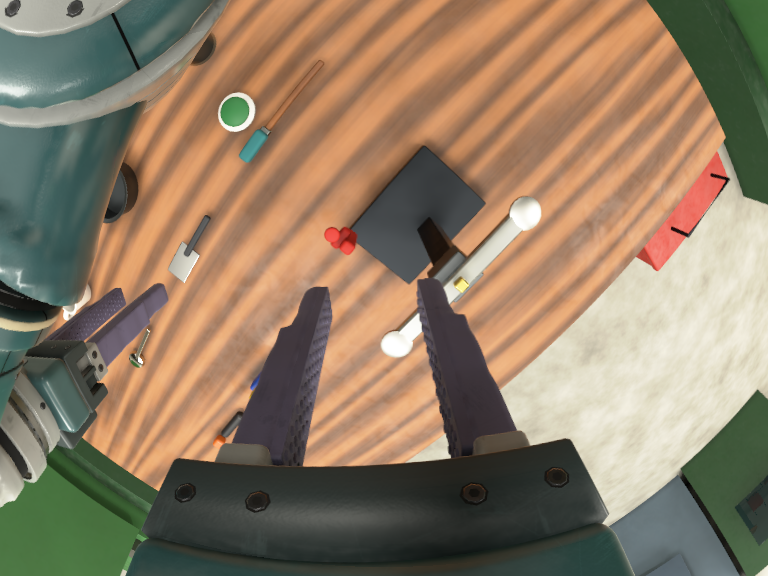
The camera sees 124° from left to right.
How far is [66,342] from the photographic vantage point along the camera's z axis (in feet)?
0.482

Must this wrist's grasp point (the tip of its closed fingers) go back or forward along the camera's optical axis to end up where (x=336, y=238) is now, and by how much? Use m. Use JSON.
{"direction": "forward", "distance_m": 0.184}

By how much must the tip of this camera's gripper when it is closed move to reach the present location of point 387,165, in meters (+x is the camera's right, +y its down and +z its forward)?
(0.009, -0.159, 0.262)

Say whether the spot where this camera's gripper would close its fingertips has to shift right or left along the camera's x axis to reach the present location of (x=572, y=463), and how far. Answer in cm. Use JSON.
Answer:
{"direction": "right", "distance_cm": 3.9}

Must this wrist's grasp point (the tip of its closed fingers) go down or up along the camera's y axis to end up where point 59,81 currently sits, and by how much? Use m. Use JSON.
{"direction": "up", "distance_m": 0.045}

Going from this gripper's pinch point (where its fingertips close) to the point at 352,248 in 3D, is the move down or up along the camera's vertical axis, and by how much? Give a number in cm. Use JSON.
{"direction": "up", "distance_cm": 4.5}

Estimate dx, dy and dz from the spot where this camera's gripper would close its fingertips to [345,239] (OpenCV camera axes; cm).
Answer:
(-3.4, -5.4, 18.7)

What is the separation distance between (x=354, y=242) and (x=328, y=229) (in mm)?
31

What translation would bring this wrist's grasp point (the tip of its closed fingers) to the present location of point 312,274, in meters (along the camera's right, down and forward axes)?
(-0.095, -0.024, 0.319)

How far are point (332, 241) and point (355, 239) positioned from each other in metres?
0.030

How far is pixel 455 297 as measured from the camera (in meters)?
0.291

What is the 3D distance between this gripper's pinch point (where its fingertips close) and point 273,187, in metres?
0.332

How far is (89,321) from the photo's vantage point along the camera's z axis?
21.2cm

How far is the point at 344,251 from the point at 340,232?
0.021m

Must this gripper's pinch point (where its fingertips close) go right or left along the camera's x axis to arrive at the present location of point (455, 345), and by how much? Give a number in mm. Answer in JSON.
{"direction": "right", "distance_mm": 27}

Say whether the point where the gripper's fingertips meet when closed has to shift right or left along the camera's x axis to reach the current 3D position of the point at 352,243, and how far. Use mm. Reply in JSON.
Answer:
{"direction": "left", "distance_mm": 27}

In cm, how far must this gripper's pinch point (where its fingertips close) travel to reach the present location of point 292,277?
34.4

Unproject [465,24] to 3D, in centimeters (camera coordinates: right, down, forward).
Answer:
(10.3, -33.2, 35.4)

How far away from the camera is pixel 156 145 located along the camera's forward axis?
1.317 feet

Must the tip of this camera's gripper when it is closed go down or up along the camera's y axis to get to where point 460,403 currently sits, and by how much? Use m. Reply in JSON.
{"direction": "down", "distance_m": 0.025}
